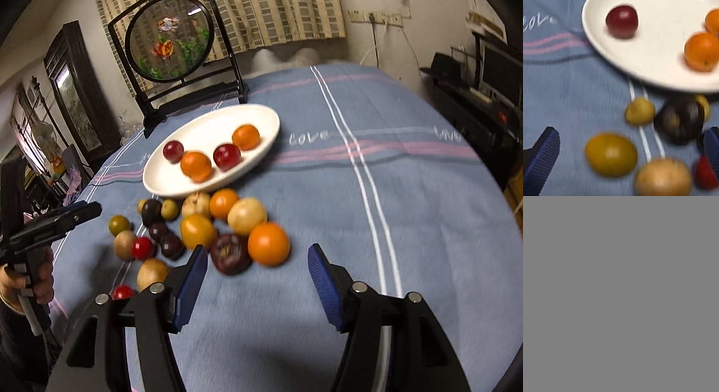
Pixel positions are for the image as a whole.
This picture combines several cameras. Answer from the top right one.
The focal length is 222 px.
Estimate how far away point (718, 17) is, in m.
0.30
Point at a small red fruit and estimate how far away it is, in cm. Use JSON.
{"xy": [705, 173], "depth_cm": 15.7}
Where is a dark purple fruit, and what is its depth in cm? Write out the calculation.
Position in the image: (680, 119)
Edge pixels: (666, 137), (698, 102)
Size in the image = √((698 - 666)² + (137 - 102)²) = 47 px
Physical size ≈ 4.2 cm
Distance from the camera = focal length · physical size / size in the image = 222 · 4.2 / 47 = 19.8 cm
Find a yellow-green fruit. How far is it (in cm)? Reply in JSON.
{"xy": [611, 154], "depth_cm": 15.5}
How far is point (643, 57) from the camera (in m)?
0.27
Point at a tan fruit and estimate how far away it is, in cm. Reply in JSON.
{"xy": [662, 185], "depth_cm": 14.4}
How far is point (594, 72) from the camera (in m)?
0.24
